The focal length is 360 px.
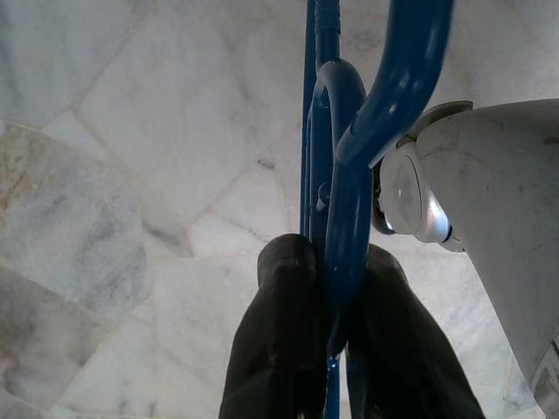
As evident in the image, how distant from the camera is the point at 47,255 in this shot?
762mm

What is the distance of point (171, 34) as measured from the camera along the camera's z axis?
0.594 metres

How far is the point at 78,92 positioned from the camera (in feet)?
2.113

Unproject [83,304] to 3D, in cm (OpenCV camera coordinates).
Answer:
(-44.8, 20.5, 77.9)

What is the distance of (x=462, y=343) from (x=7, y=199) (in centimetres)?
95.8

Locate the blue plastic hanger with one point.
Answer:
(341,174)

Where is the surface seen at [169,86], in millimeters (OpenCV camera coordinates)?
(-203, -219, 616)

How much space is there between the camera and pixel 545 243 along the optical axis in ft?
0.381

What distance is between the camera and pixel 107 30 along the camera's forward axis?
23.94 inches

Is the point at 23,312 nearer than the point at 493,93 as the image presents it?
No

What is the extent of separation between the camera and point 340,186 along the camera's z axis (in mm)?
66

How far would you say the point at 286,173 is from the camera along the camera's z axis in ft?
2.047

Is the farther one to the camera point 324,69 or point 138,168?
point 138,168

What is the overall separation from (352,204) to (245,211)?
0.595 m

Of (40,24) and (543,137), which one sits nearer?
(543,137)

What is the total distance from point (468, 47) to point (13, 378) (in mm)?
1204

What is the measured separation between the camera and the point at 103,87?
0.634 m

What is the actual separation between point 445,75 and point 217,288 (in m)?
0.557
